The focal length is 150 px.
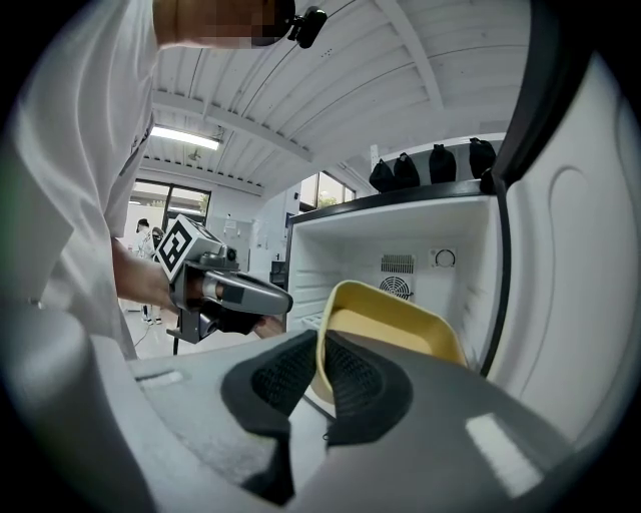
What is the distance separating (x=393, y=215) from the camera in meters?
0.225

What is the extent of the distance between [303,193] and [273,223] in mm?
1434

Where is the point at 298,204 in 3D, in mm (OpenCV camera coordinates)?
(-685, -1505, 4386)

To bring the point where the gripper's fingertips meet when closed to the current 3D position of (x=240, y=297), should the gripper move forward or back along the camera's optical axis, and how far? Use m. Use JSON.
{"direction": "forward", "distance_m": 0.040}

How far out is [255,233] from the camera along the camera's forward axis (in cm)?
336.0

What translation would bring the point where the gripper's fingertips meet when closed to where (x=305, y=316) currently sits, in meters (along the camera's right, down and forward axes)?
(-0.036, 0.113, 0.285)

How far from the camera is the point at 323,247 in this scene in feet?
1.398

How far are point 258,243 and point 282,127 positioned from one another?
8.073 ft

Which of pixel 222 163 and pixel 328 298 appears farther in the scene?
pixel 222 163

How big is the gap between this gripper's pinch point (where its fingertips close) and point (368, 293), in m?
0.070

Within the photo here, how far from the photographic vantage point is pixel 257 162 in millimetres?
2490

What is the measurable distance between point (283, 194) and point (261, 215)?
923 millimetres

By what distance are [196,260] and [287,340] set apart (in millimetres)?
154

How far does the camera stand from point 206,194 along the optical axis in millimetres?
2821

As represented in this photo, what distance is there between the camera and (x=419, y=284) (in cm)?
33.8

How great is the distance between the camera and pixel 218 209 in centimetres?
293.6

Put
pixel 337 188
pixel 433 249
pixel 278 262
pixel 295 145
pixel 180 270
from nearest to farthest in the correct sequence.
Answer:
pixel 180 270 → pixel 433 249 → pixel 295 145 → pixel 278 262 → pixel 337 188

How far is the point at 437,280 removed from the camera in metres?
0.309

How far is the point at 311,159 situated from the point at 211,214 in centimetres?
241.0

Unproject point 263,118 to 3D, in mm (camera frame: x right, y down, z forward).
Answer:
(-749, -1764, 1490)

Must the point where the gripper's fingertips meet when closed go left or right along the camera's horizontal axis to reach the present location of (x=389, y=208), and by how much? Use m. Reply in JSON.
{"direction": "right", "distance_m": 0.106}

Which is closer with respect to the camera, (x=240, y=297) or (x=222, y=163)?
(x=240, y=297)

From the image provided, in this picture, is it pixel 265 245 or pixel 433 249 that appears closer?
pixel 433 249

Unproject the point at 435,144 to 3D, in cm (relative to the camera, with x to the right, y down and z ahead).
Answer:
(65.5, -63.7, 63.4)

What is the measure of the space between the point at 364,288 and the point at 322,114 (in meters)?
2.196

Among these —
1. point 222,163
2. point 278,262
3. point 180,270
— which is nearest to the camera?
point 180,270

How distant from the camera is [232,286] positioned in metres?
0.145
